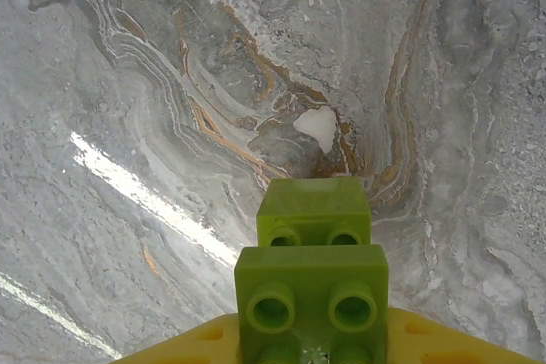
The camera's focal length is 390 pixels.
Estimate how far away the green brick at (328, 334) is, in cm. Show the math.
Actual size ≈ 3.0 cm
Edge pixels: (240, 334), (386, 334)
Apparent size = 386 - 240 = 146 px
Depth = focal length · actual size / apparent size = 390 · 3.0 / 146 = 8.0 cm
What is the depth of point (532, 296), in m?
0.21
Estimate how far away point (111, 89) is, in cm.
17.7
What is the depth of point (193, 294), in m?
0.21
